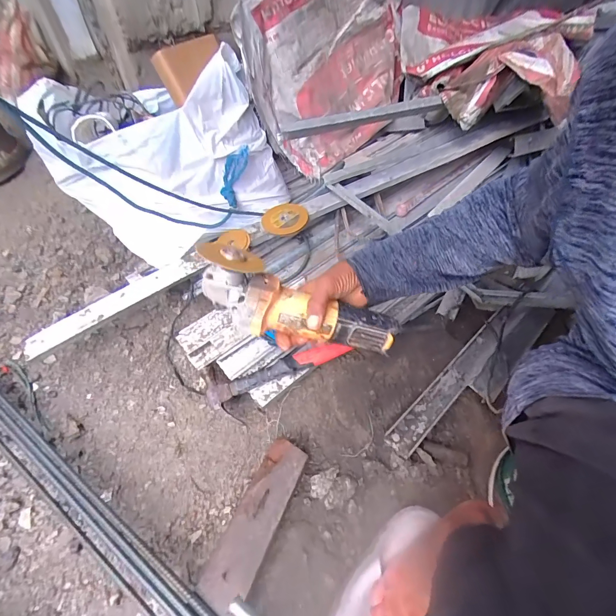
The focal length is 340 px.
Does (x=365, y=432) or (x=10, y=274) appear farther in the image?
(x=10, y=274)

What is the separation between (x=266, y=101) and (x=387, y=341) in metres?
0.681

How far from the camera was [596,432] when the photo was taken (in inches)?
9.47

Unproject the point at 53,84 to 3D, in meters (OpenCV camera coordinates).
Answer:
(-0.445, -0.391, 0.603)

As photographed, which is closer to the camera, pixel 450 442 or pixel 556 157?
pixel 556 157

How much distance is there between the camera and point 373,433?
660 mm

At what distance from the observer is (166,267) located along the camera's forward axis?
76.4cm

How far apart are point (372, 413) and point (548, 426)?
1.378 ft

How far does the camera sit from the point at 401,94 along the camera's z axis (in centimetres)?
104.0

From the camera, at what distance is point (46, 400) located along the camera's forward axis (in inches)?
27.92

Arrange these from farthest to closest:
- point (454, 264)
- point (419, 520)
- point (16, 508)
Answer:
point (16, 508) → point (419, 520) → point (454, 264)

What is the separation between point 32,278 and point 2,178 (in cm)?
41.6

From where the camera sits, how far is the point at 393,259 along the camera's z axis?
1.502ft

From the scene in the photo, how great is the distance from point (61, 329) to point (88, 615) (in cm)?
48.2

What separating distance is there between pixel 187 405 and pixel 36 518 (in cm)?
29.3

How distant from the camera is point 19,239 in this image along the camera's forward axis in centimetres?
89.7

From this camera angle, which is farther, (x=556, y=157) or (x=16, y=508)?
(x=16, y=508)

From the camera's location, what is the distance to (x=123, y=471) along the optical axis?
2.080ft

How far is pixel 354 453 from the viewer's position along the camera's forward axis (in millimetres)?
637

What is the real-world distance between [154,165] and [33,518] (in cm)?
66.8

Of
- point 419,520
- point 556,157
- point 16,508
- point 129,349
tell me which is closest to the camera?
point 556,157

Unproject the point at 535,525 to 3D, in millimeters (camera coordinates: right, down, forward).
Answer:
(129, 123, 195)

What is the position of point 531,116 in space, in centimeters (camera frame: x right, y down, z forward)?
(57.8, -49.6, 89.2)
